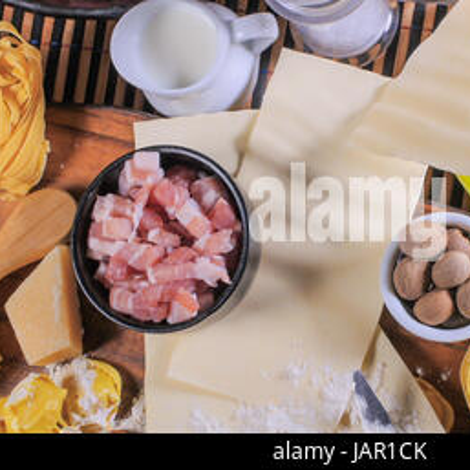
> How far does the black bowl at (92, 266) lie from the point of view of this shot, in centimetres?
56.9
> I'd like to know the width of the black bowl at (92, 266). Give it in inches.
3.9
